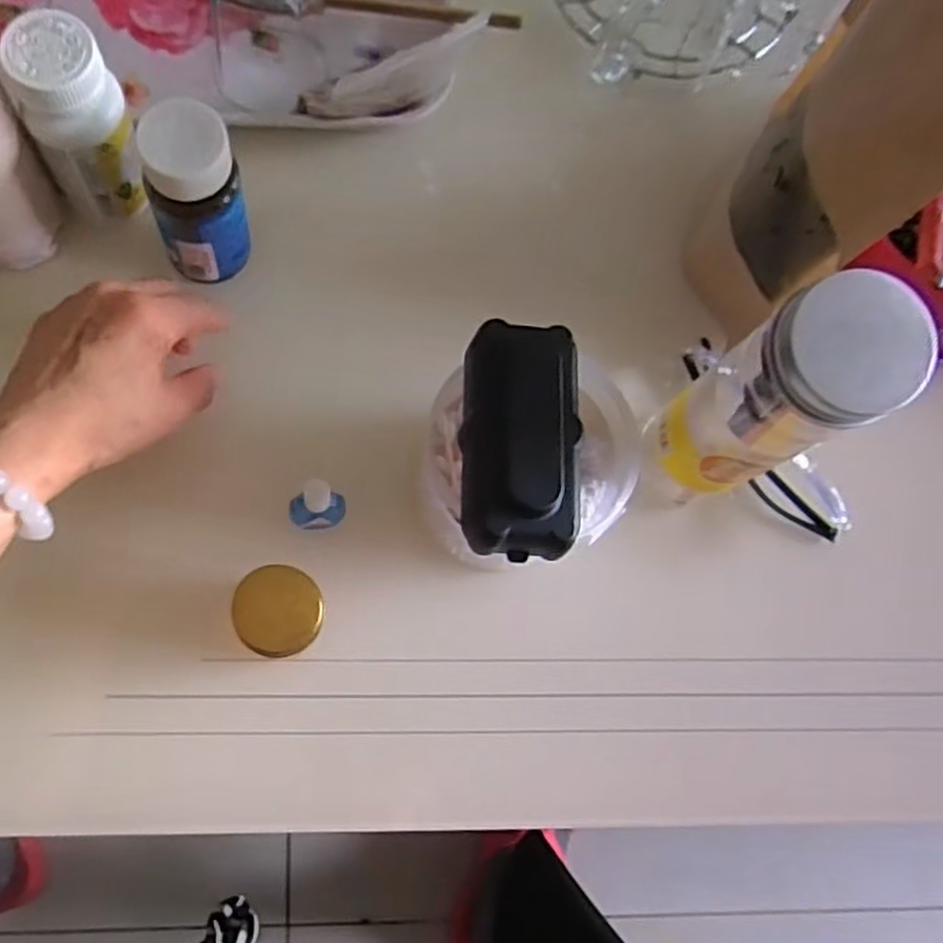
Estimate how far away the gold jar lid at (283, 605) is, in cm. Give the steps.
Opposite edges: (230, 611), (324, 611)
Real size ≈ 4.4 cm
Size in pixels = 324 − 230 = 94 px
Focal length ≈ 720 px
Depth = focal length × real size / size in pixels = 720 × 4.4 / 94 = 33.7 cm
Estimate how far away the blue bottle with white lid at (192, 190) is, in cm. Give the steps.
Opposite edges: (168, 98), (218, 283)
Real size ≈ 10.0 cm
Size in pixels = √((218 − 168)² + (283 − 98)²) = 192 px
Depth = focal length × real size / size in pixels = 720 × 10.0 / 192 = 37.5 cm
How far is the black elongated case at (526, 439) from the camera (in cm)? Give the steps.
Opposite edges: (523, 325), (514, 562)
Real size ≈ 10.6 cm
Size in pixels = √((523 − 514)² + (562 − 325)²) = 237 px
Depth = focal length × real size / size in pixels = 720 × 10.6 / 237 = 32.2 cm
